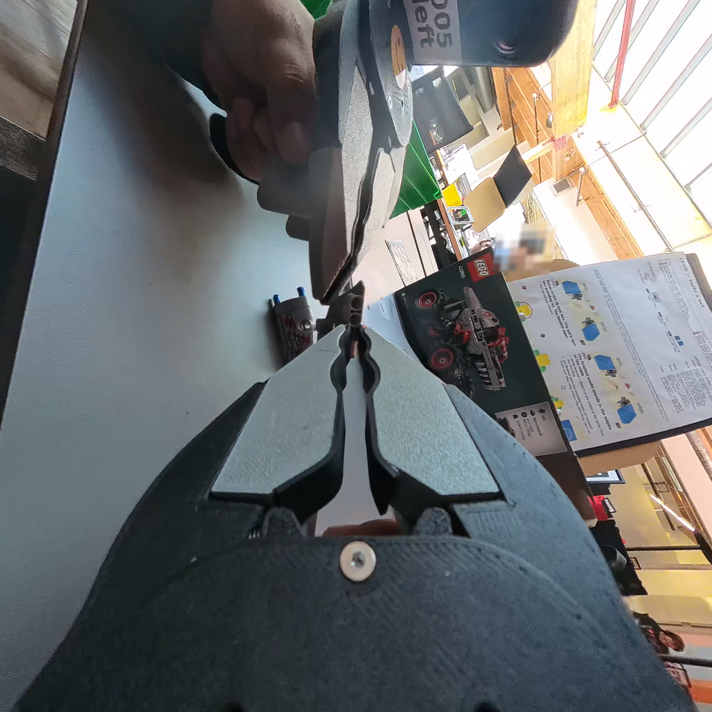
[request] What is the distance between the camera and the spot at [65, 288]?
[reply] 11.3 cm.
[request] the spot at [649, 637] vs the spot at [247, 88], which is further away
[reply] The spot at [649, 637].
[request] What's the depth of the spot at [189, 504] in this frame?
[reply] 6.2 cm.
[request] Depth reading at the spot at [97, 336]?
[reply] 11.7 cm.
